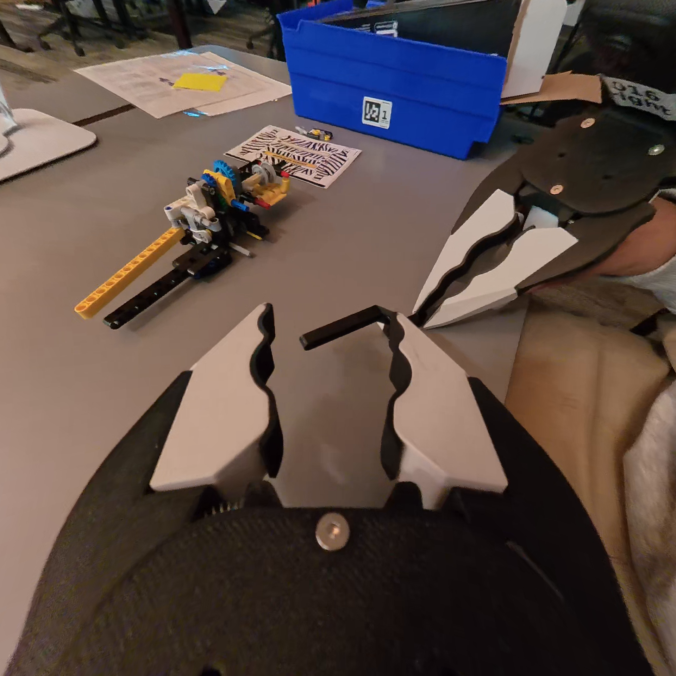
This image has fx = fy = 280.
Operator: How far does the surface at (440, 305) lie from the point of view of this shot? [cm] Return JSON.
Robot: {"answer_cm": 20.3}
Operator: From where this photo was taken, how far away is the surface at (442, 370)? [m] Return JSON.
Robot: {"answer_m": 0.093}
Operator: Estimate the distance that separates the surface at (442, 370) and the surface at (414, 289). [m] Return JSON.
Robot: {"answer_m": 0.163}
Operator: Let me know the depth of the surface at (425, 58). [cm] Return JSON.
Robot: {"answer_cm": 31.4}
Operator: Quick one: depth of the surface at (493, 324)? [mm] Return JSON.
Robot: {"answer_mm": 227}
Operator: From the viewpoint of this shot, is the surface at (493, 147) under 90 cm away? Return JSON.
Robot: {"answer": true}
